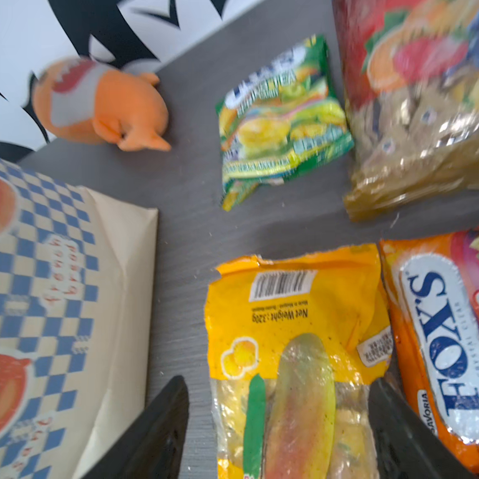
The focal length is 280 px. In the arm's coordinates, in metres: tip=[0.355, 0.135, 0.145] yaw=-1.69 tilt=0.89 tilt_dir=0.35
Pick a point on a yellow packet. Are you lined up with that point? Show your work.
Yellow packet: pixel (296, 316)
Spot straight below the gripper: (340, 367)
Offset right in the image ≈ -0.024 m
Offset up in the image ≈ 0.024 m
Image right, in the arm's axes = (cos(yaw), sin(yaw)) = (cos(-1.69), sin(-1.69)) = (-0.119, -0.993)
Image up, in the arm's axes = (-sin(yaw), cos(yaw)) = (0.993, -0.119)
Move = offset right × image right + offset up × image up = -0.024 × (-0.119, -0.993) + 0.024 × (0.993, -0.119) = (0.027, 0.021) m
Target = tip + move = (0.355, 0.135) + (0.027, 0.021) = (0.382, 0.156) m
Distance to move = √(0.027² + 0.021²) = 0.034 m
Lined up (within 0.02 m)? 0.034 ≥ 0.02, so no
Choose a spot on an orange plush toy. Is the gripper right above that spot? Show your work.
Orange plush toy: pixel (93, 102)
Spot straight below the gripper: (340, 367)
Offset right in the image ≈ -0.280 m
Offset up in the image ≈ 0.253 m
Image right, in the arm's axes = (cos(yaw), sin(yaw)) = (cos(-1.69), sin(-1.69)) = (-0.119, -0.993)
Image up, in the arm's axes = (-sin(yaw), cos(yaw)) = (0.993, -0.119)
Move = offset right × image right + offset up × image up = -0.280 × (-0.119, -0.993) + 0.253 × (0.993, -0.119) = (0.285, 0.248) m
Target = tip + move = (0.355, 0.135) + (0.285, 0.248) = (0.640, 0.383) m
Distance to move = √(0.285² + 0.248²) = 0.378 m
Lined up (within 0.02 m)? 0.378 ≥ 0.02, so no
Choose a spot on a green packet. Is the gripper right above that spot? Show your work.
Green packet: pixel (285, 132)
Spot straight below the gripper: (340, 367)
Offset right in the image ≈ -0.053 m
Offset up in the image ≈ 0.175 m
Image right, in the arm's axes = (cos(yaw), sin(yaw)) = (cos(-1.69), sin(-1.69)) = (-0.119, -0.993)
Image up, in the arm's axes = (-sin(yaw), cos(yaw)) = (0.993, -0.119)
Move = offset right × image right + offset up × image up = -0.053 × (-0.119, -0.993) + 0.175 × (0.993, -0.119) = (0.180, 0.032) m
Target = tip + move = (0.355, 0.135) + (0.180, 0.032) = (0.535, 0.167) m
Distance to move = √(0.180² + 0.032²) = 0.183 m
Lined up (within 0.02 m)? 0.183 ≥ 0.02, so no
